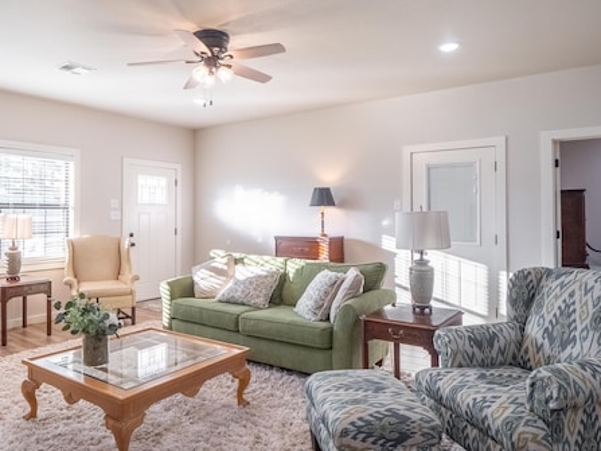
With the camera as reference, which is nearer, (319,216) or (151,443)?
(151,443)

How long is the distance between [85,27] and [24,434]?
2.63 metres

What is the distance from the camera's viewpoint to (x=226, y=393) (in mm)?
3106

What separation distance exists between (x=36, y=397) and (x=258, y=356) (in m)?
1.57

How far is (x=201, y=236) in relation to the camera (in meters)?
7.00

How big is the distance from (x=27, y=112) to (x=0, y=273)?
181 cm

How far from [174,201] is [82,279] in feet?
6.57

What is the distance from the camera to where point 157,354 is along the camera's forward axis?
2.84m

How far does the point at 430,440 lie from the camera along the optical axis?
1906 millimetres

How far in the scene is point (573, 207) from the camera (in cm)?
608

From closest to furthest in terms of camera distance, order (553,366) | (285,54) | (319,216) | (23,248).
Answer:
(553,366) → (285,54) → (23,248) → (319,216)

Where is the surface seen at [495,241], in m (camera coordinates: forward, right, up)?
(4.76, 1.95, -0.16)

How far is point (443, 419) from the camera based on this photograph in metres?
2.26

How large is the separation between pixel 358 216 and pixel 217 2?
3.29 m

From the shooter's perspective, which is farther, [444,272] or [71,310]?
[444,272]

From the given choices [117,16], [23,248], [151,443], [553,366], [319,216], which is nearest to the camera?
[553,366]

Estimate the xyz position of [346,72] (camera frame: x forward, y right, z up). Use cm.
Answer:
(426, 42, 143)

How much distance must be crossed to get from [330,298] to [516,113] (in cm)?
275

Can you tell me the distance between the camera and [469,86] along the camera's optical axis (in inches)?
189

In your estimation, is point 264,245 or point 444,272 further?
point 264,245

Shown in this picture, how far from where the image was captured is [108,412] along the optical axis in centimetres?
221

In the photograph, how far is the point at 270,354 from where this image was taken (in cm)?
355

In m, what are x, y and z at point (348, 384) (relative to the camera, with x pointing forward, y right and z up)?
(2.22, 0.23, -0.76)
